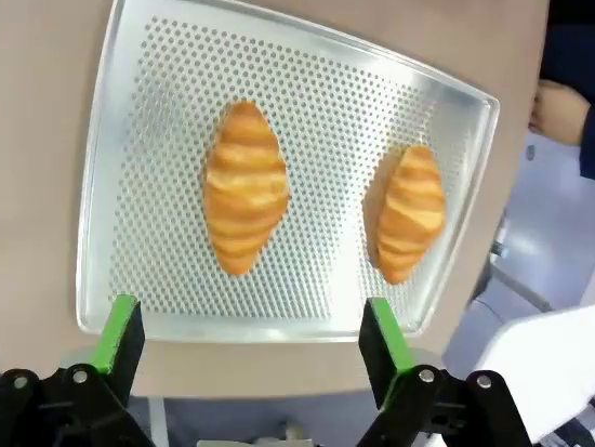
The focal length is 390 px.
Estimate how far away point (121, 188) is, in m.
0.316
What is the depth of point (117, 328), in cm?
11.2
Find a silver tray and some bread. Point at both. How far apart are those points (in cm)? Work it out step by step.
Silver tray: pixel (343, 100), depth ~ 34.1 cm
Bread: pixel (245, 182), depth ~ 29.5 cm
Difference in the image plane ~ 11.6 cm
Depth difference = 34.1 - 29.5 = 4.6 cm
Total distance = sqrt(difference in the image plane**2 + depth difference**2) = sqrt(11.6**2 + 4.6**2) = 12.5 cm
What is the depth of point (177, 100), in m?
0.305
